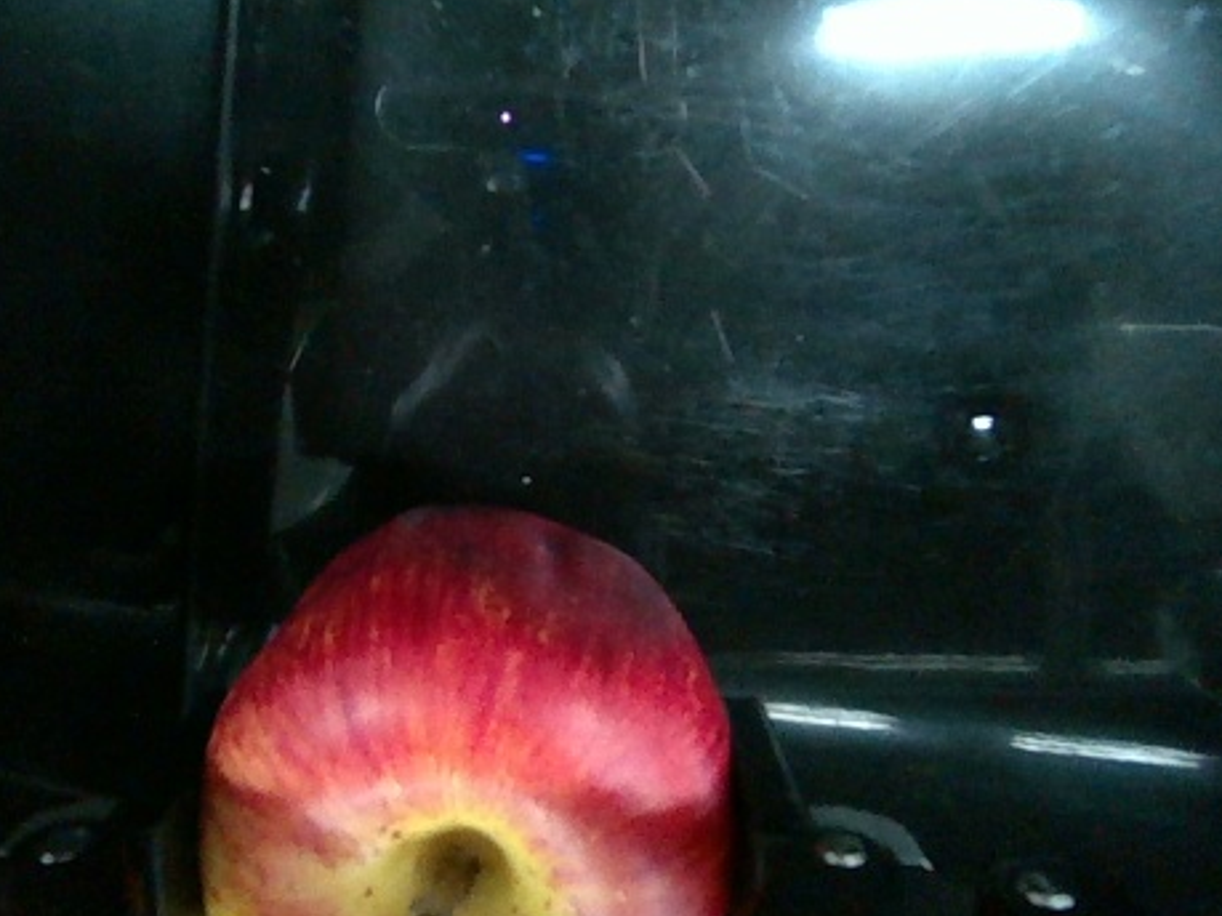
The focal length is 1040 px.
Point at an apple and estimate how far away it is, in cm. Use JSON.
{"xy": [464, 810], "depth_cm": 11.6}
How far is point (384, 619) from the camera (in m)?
0.125
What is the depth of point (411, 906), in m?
0.120
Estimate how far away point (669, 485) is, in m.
0.202
